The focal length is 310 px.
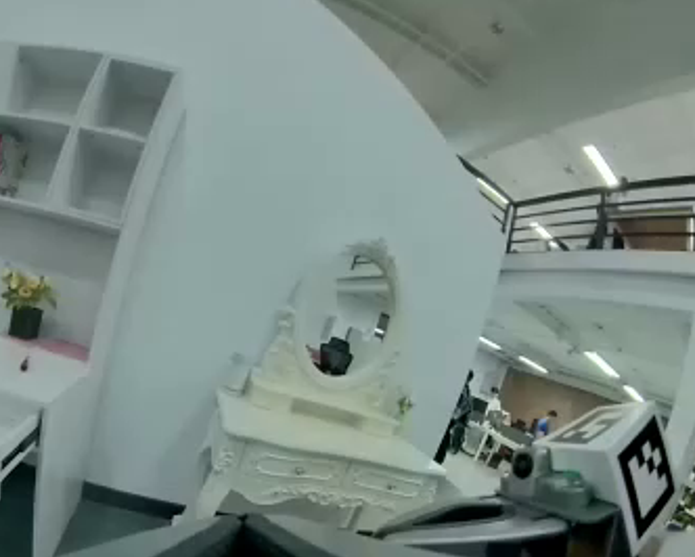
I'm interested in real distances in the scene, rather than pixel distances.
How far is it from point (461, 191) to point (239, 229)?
1311mm

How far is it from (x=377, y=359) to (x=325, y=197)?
0.821 meters

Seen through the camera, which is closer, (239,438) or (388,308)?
(239,438)

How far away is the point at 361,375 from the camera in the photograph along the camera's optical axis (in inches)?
60.79

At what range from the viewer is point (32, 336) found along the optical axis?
80.5cm

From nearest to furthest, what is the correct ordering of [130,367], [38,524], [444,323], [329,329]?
[38,524]
[130,367]
[329,329]
[444,323]

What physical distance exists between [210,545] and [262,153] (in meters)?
1.530

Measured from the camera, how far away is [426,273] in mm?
1799

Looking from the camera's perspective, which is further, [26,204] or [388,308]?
[388,308]

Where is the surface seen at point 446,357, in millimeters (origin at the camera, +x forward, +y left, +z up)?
(1873, -594, -434)

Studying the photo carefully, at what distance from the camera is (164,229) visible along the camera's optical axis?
47.03 inches

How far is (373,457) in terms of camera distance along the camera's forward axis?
1125 mm

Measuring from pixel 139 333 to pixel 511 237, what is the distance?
182.39 inches

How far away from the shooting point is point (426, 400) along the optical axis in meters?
1.800

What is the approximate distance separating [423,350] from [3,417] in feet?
6.147

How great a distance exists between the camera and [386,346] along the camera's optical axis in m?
1.626

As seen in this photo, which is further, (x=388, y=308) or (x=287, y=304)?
(x=388, y=308)

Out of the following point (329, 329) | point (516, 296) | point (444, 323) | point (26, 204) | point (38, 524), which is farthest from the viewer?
point (516, 296)

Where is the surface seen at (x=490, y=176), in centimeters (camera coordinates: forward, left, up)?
(436.0, -189.6, 136.2)

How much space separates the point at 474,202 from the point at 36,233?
89.80 inches

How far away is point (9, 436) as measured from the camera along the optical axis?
34.8 centimetres

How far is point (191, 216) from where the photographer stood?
1252mm

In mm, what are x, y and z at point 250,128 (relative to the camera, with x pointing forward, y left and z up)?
(1390, 396, 692)
